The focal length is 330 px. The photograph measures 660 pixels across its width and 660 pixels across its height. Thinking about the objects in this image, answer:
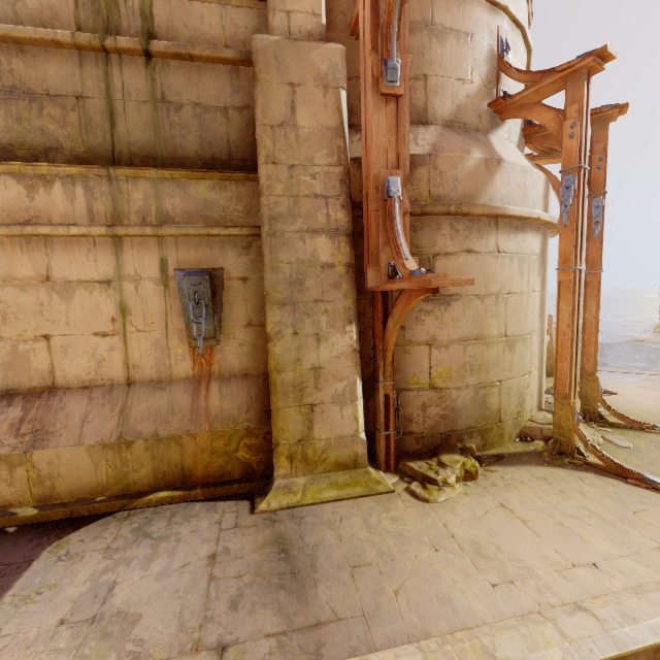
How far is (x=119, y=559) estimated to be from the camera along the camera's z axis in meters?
2.94

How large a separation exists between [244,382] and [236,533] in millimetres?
1661

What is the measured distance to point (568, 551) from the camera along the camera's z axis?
113 inches

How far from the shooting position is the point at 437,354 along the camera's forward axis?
4.39m

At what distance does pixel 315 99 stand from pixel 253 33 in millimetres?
1232

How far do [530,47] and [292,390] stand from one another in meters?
6.82

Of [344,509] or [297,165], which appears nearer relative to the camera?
[344,509]

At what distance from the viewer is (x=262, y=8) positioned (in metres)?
4.07

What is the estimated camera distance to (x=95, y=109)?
151 inches

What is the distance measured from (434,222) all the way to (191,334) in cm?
334

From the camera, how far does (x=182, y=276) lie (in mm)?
3691

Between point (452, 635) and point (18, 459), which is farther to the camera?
point (18, 459)

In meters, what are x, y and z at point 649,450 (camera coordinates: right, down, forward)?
(4.42, 1.67, 4.57)

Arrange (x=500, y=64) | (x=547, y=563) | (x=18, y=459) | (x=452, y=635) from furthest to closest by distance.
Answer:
(x=500, y=64) → (x=18, y=459) → (x=547, y=563) → (x=452, y=635)

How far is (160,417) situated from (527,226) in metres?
5.50

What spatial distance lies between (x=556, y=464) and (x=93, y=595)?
16.7ft

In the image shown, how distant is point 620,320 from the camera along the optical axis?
4631cm

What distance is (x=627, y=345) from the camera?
22453 mm

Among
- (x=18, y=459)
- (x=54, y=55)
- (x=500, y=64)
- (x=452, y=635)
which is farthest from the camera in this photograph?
(x=500, y=64)

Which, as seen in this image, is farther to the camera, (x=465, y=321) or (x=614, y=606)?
(x=465, y=321)

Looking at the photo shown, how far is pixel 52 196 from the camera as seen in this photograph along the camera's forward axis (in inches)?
144

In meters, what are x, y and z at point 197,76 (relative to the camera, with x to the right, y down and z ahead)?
(-1.61, -3.07, 4.01)

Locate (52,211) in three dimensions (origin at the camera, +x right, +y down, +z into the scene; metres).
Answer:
(-3.10, -1.32, 3.68)
